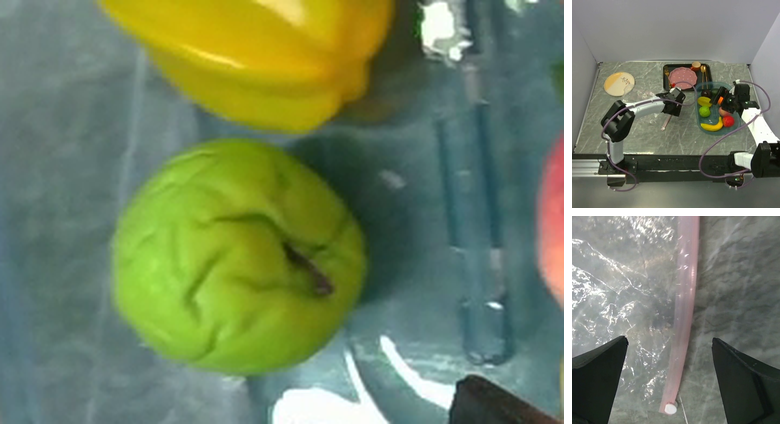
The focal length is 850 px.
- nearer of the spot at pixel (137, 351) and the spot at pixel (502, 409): the spot at pixel (502, 409)
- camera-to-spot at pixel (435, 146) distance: 9.9 inches
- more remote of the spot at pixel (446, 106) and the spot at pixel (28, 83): the spot at pixel (28, 83)
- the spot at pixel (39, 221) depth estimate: 12.9 inches
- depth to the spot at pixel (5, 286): 13.5 inches
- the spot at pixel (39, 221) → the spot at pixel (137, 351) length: 2.5 inches
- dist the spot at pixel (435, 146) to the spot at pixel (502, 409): 5.4 inches
